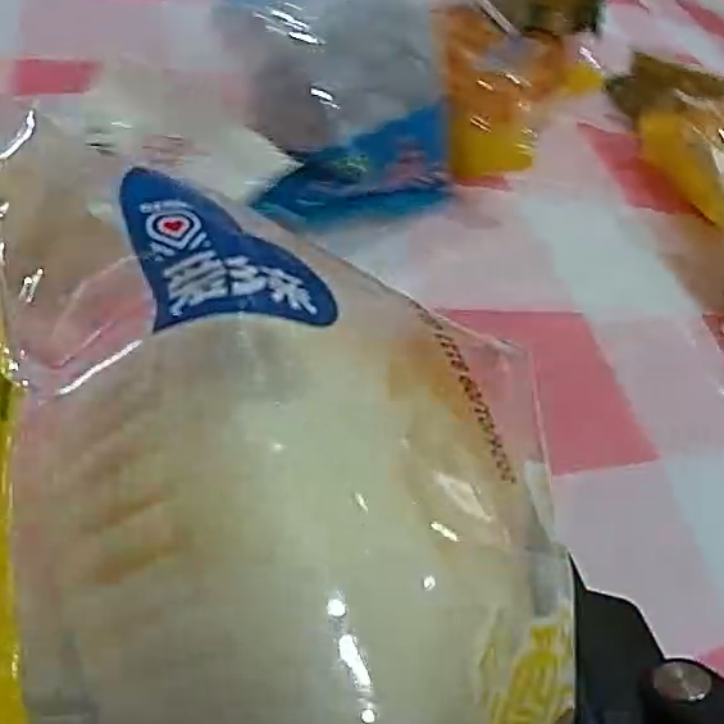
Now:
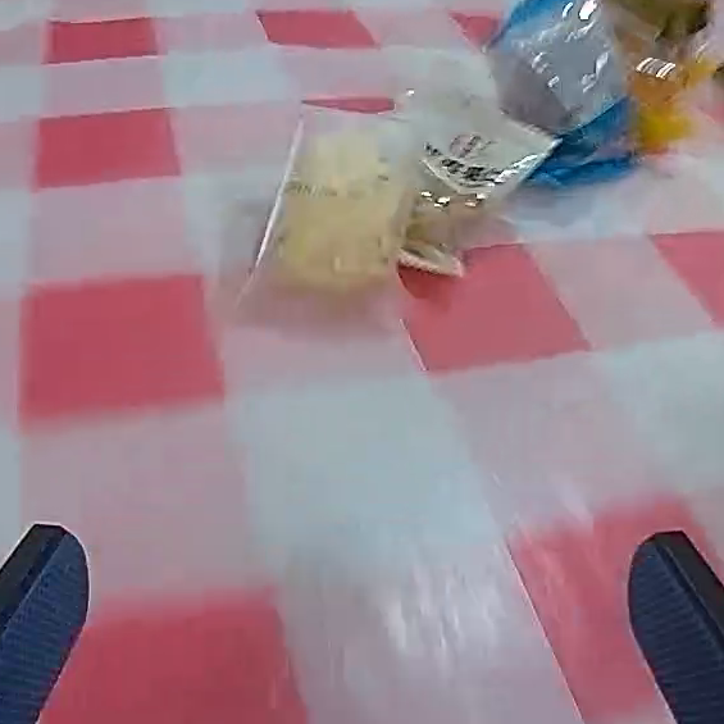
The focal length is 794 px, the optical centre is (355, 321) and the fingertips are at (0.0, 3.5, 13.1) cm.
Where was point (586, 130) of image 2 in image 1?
[350, 148]
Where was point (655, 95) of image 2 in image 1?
[492, 107]
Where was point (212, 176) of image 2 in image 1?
out of view
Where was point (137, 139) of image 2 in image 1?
out of view
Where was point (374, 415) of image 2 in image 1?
out of view
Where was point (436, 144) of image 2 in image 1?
[115, 146]
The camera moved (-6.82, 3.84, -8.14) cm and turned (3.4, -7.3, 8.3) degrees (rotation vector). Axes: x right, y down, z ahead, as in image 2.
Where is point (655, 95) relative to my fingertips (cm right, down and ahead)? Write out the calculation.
Match in image 1: (492, 107)
Lens distortion: too large to triangulate
Depth ≈ 31.9 cm
Right of the camera ≈ 13.1 cm
Down from the camera ≈ -9.9 cm
From the fingertips = (right, down, depth) − fingertips = (13.1, -9.9, 31.9) − (0.0, 3.5, 13.1) = (13.1, -13.4, 18.8) cm
If I closed now, would that point be between the fingertips? no
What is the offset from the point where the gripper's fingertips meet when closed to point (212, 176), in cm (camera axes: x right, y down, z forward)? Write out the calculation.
Match in image 1: out of view, so can't triangulate
Depth ≈ 28.4 cm
Right of the camera = (x − centre x) × depth ÷ focal length = (212 − 355) × 28.4 ÷ 794 = -5.1 cm
Down from the camera = (y − centre y) × depth ÷ focal length = (176 − 321) × 28.4 ÷ 794 = -5.2 cm
From the fingertips = (right, down, depth) − fingertips = (-5.1, -5.2, 28.4) − (0.0, 3.5, 13.1) = (-5.1, -8.7, 15.3) cm
If I closed now, would that point be between the fingertips? no
